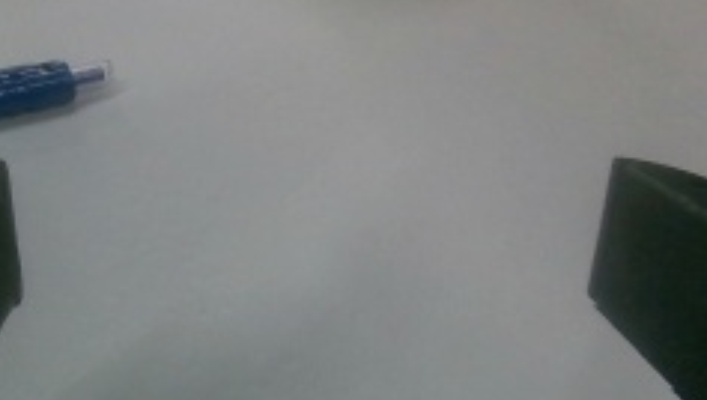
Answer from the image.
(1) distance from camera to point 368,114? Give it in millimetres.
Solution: 184
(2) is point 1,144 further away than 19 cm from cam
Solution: no
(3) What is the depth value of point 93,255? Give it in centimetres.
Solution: 13.9
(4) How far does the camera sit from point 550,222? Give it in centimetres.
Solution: 17.6
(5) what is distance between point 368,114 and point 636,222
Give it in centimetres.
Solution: 10.1
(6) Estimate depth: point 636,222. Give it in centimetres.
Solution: 9.2
